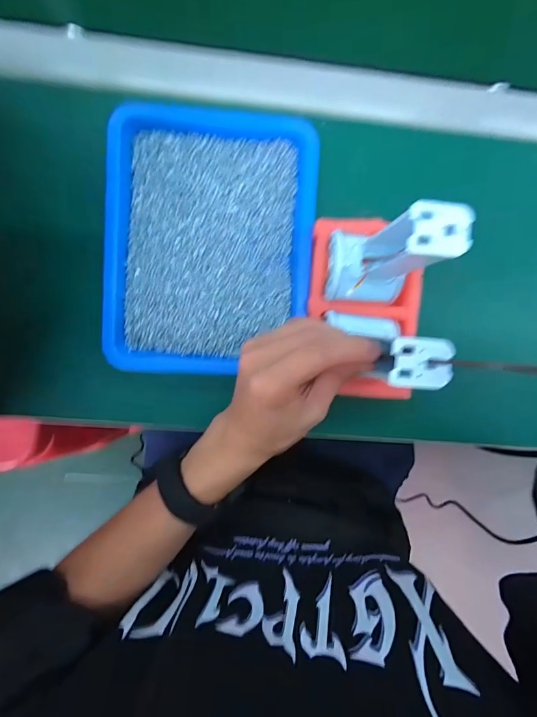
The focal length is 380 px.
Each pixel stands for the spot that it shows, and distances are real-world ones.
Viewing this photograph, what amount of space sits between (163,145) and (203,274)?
114 millimetres

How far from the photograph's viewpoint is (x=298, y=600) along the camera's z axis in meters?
0.297

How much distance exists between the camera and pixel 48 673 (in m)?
0.225

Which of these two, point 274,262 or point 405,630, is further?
point 274,262

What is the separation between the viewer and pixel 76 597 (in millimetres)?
284

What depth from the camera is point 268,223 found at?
347 millimetres

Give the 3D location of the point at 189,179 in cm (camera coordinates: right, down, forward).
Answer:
(-6.9, -15.7, 33.8)

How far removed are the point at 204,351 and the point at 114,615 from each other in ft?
0.683

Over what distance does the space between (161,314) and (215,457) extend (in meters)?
0.137

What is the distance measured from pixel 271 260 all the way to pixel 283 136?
10.5 centimetres

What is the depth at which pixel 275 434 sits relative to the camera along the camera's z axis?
0.248m

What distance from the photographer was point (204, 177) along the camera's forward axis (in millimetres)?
339

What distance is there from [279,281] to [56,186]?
0.285m

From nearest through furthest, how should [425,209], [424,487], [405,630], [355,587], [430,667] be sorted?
[425,209] < [430,667] < [405,630] < [355,587] < [424,487]

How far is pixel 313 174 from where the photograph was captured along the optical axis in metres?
0.327

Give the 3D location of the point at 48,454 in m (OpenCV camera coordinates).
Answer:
(-0.368, 0.160, 0.642)

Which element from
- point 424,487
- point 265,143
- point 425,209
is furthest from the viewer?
point 424,487

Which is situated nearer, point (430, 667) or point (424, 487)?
point (430, 667)

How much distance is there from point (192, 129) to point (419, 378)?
28.3 cm

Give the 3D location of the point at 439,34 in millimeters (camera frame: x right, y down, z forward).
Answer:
(329, -624, 740)

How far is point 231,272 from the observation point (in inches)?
13.67

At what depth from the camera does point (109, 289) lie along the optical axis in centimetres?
32.2

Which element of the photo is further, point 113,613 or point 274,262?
point 274,262
